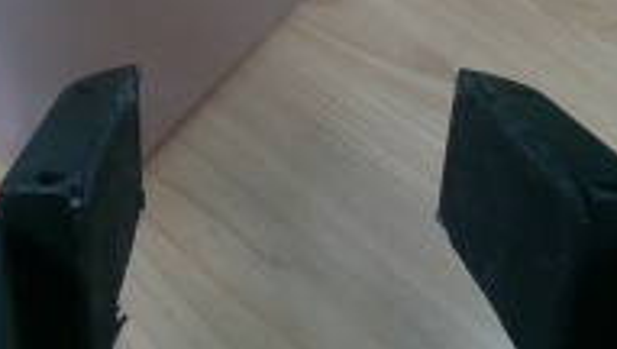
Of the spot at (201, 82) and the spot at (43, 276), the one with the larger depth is the spot at (201, 82).
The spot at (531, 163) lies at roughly 8.6 cm from the camera.
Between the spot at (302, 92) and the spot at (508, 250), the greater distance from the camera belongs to the spot at (302, 92).
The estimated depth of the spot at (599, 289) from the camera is 8.0 cm.
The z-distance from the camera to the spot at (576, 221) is 7.7 cm.
